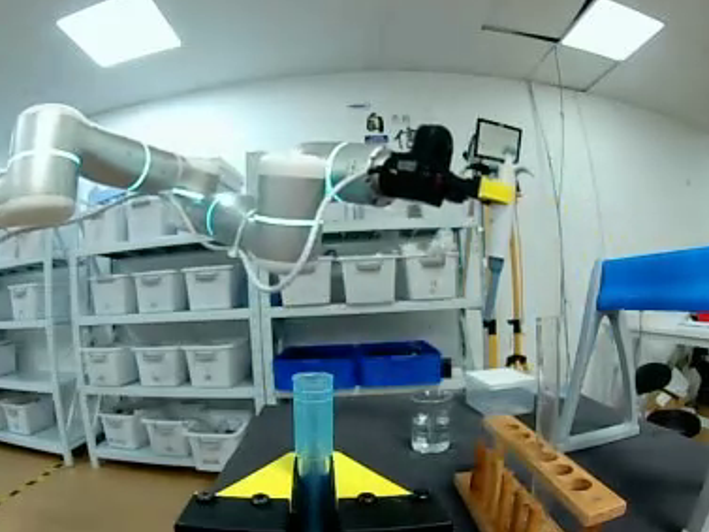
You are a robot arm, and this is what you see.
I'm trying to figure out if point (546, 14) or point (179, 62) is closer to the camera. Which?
point (546, 14)
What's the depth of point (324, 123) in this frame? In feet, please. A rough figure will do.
9
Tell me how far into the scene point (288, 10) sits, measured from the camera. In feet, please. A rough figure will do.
6
